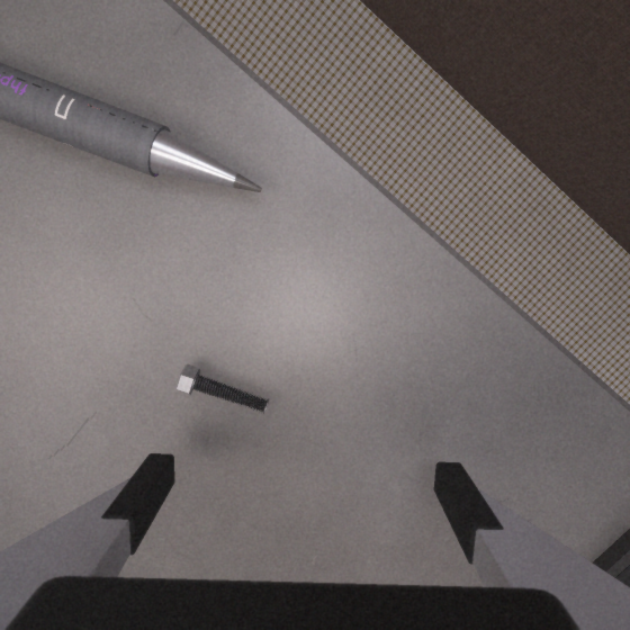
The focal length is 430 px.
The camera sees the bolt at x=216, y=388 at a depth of one hundred twenty-five millimetres.
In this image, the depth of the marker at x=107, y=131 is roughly one hundred five millimetres.
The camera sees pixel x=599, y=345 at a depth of eight hundred thirty-seven millimetres.
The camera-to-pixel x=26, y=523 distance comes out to one hundred forty millimetres.
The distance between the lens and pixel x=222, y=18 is seven hundred thirty-five millimetres.
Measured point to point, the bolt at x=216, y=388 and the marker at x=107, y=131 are seventy-three millimetres apart.
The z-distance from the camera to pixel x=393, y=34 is seven hundred thirty-nine millimetres.
